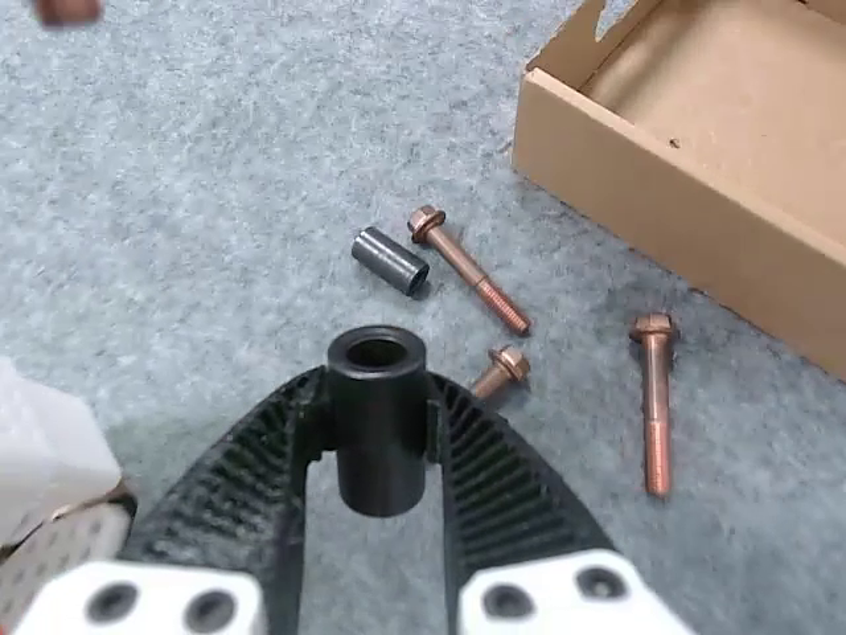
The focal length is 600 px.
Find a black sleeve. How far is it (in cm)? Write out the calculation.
Pixel: (378, 449)
Opposite edges: (375, 516), (379, 326)
Apparent span = √((379 − 375)² + (516 − 326)²) = 190 px
Real span ≈ 4.3 cm
Distance = focal length × real span / apparent span = 600 × 4.3 / 190 = 13.6 cm
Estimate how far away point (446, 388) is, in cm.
12.9
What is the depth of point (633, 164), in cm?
23.0
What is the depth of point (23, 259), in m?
0.301
